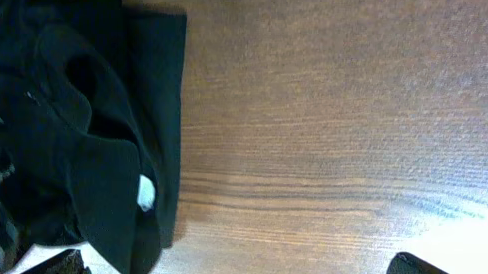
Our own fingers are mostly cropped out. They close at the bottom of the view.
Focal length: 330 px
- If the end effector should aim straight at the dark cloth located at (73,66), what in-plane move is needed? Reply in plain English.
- You point straight at the dark cloth after moving 10.7 cm left and 3.2 cm up.
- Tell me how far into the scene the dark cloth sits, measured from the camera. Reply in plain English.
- The dark cloth is at a depth of 21.1 cm.
